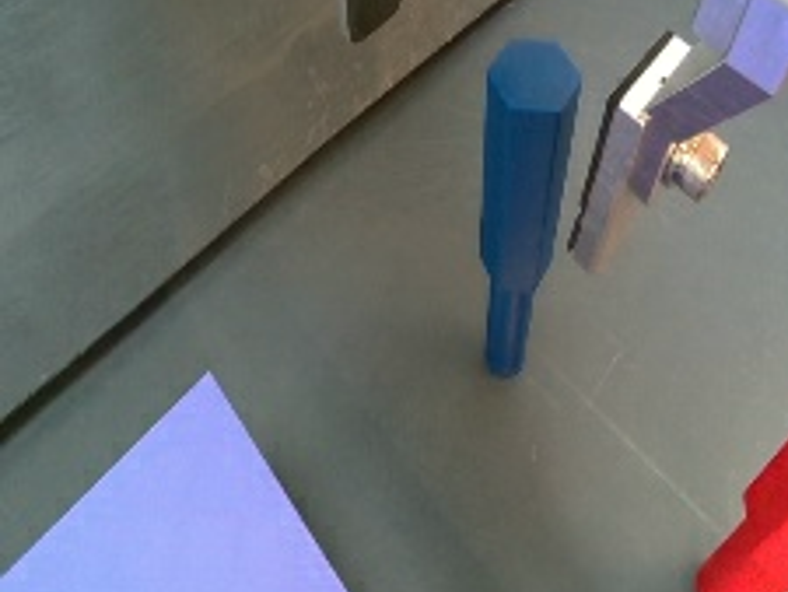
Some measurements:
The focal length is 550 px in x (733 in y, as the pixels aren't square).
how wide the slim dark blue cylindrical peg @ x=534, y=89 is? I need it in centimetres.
roughly 2.0 cm

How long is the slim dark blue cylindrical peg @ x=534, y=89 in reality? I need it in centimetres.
roughly 9.9 cm

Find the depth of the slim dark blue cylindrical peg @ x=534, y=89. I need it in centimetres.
roughly 12.8 cm

